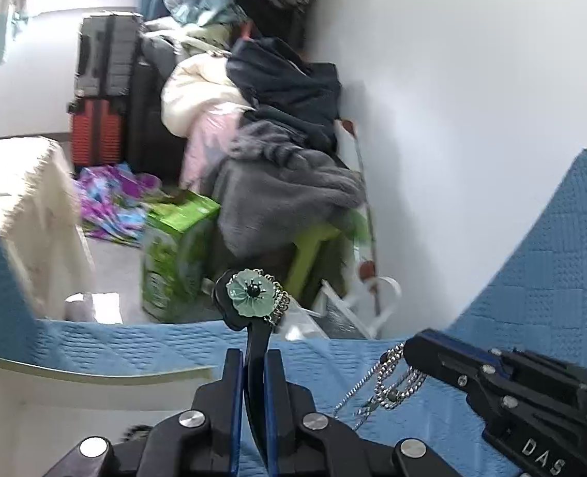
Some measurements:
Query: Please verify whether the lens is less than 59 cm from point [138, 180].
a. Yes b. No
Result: b.
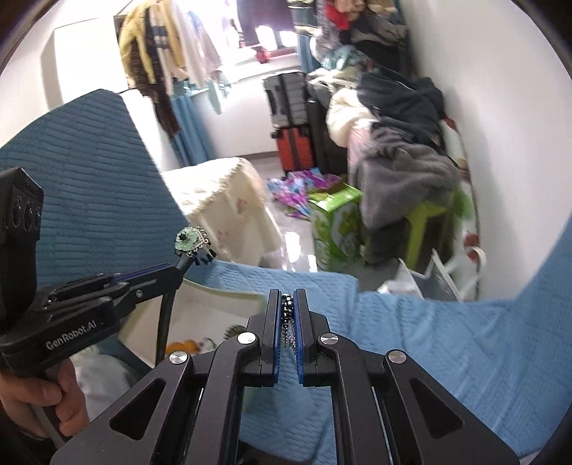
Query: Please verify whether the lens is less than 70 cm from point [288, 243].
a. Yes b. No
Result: b.
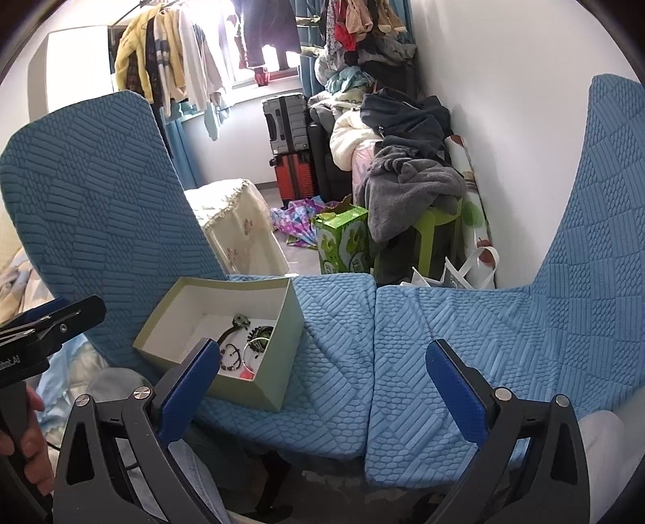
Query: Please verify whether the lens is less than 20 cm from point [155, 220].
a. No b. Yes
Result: a.
